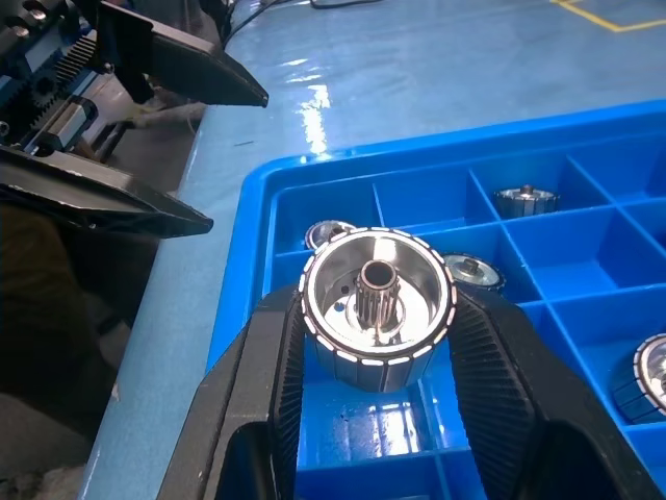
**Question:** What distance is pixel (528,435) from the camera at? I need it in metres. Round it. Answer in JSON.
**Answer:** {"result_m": 0.06}

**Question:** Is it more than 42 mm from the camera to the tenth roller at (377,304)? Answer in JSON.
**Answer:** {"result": true}

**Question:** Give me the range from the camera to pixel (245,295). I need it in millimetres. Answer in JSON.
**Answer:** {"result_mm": 155}

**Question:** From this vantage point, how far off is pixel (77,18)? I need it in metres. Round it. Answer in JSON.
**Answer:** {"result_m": 0.16}

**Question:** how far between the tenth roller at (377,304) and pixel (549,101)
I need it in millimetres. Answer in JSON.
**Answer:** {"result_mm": 364}

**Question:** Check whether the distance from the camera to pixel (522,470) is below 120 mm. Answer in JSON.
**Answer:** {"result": true}

